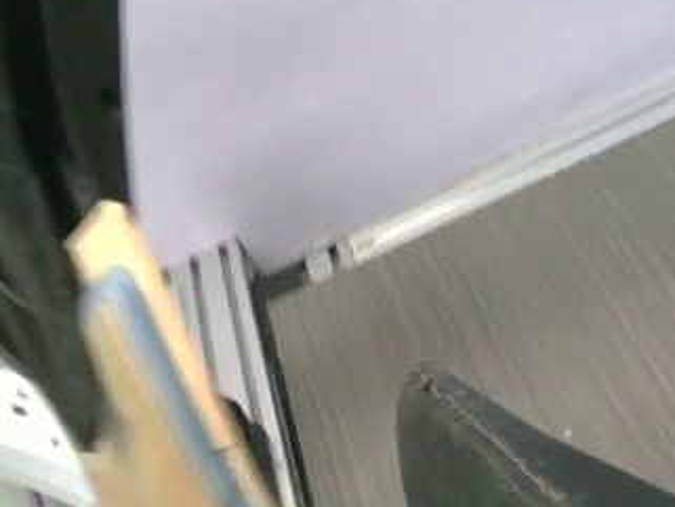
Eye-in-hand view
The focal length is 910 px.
Could you check which is nearer to the camera, the surface at [354, 421] or the surface at [62, 167]?
(1) the surface at [62, 167] (2) the surface at [354, 421]
=> (1) the surface at [62, 167]
The surface at [148, 308] closer than the surface at [524, 337]?
(1) Yes (2) No
=> (1) Yes
The surface at [160, 150] closer than 0.58 m to the lens?
(1) No (2) Yes
=> (1) No
distance from camera to the surface at [345, 268]?
(1) 0.750 m (2) 0.368 m
=> (1) 0.750 m
From where this photo was taken, how far away is the surface at [320, 150]?
(1) 0.787 m (2) 1.418 m
=> (1) 0.787 m
